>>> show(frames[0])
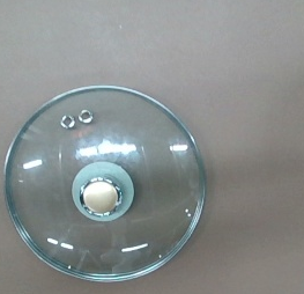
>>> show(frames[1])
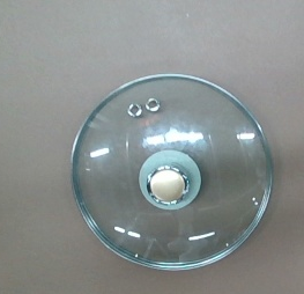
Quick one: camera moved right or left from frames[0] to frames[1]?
Left
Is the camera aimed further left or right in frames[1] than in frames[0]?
Left
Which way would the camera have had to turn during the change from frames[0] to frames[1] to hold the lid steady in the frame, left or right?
Right
